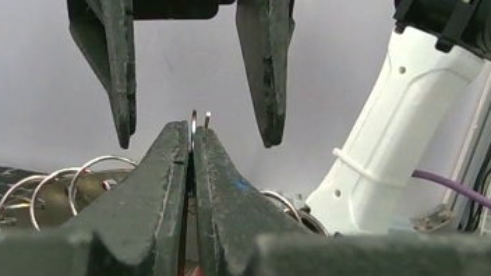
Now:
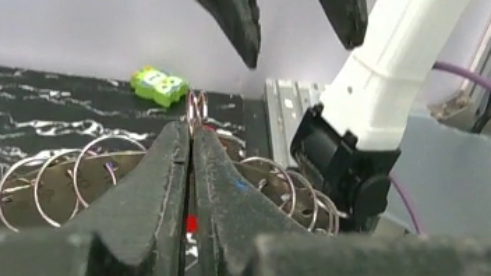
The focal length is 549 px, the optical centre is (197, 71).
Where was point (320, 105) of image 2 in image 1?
[306, 208]
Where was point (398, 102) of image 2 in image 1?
[383, 205]
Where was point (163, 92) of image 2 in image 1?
hidden
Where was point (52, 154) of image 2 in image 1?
hidden
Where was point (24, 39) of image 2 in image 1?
[16, 139]
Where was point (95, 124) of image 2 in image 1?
hidden
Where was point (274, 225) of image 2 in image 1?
on the gripper
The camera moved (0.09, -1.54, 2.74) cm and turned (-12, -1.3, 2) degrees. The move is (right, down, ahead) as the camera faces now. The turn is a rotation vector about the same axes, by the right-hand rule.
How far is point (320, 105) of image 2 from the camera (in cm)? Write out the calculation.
Match in image 1: (306, 208)
Lens distortion: small
Corrected for the turn = (306, 208) rotated by (12, 1.3, -2) degrees = (318, 87)
Shift in y = 87 - 105 = -18 px
Pixels from centre = 87 - 71 = 16 px
Depth = (focal length * move down - pixels from centre * move ahead) / shift = (549 * (-1.54) - 16 * 2.74) / (-18) = (-845.46 - 43.84) / (-18) = -889.3 / (-18) = 49.4 cm
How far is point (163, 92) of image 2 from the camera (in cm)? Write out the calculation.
Match in image 1: hidden, so can't triangulate
Depth: about 72.3 cm
